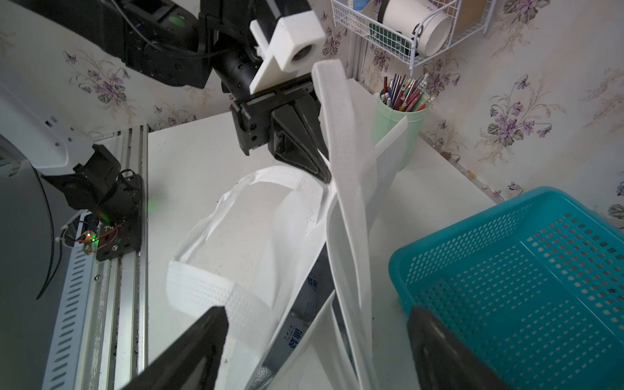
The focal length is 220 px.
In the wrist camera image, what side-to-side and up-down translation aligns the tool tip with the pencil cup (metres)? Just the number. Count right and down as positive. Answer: [0.145, -0.020]
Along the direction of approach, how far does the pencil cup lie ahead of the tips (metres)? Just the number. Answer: 0.393
